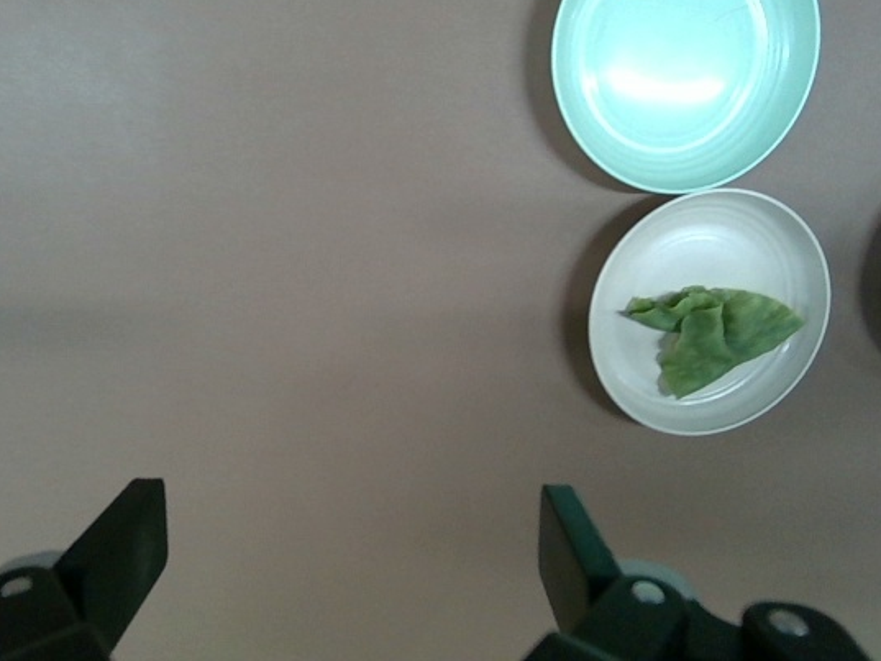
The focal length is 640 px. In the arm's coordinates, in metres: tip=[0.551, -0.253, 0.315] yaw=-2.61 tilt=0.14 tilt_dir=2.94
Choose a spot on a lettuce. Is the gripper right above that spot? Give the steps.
Lettuce: pixel (709, 333)
Spot straight below the gripper: (336, 281)
Offset right in the image ≈ 0.288 m
Offset up in the image ≈ -0.047 m
Image right, in the arm's axes = (cos(yaw), sin(yaw)) = (cos(-2.61), sin(-2.61)) = (-0.862, -0.507)
Image up, in the arm's axes = (-sin(yaw), cos(yaw)) = (0.507, -0.862)
Move = offset right * image right + offset up * image up = 0.288 * (-0.862, -0.507) + (-0.047) * (0.507, -0.862) = (-0.272, -0.106) m
New position = tip + move = (0.551, -0.253) + (-0.272, -0.106) = (0.279, -0.359) m
Length of the move = sqrt((-0.272)^2 + (-0.106)^2) = 0.292 m
Lined up (within 0.02 m)? 0.292 >= 0.02, so no
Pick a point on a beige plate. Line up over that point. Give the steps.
Beige plate: pixel (717, 227)
Spot straight below the gripper: (336, 281)
Offset right in the image ≈ 0.297 m
Offset up in the image ≈ 0.034 m
Image right, in the arm's axes = (cos(yaw), sin(yaw)) = (cos(-2.61), sin(-2.61)) = (-0.862, -0.507)
Image up, in the arm's axes = (-sin(yaw), cos(yaw)) = (0.507, -0.862)
Move = offset right * image right + offset up * image up = 0.297 * (-0.862, -0.507) + 0.034 * (0.507, -0.862) = (-0.239, -0.180) m
New position = tip + move = (0.551, -0.253) + (-0.239, -0.180) = (0.312, -0.433) m
Length of the move = sqrt((-0.239)^2 + (-0.180)^2) = 0.299 m
Lined up before moving (within 0.02 m)? 0.299 >= 0.02, so no
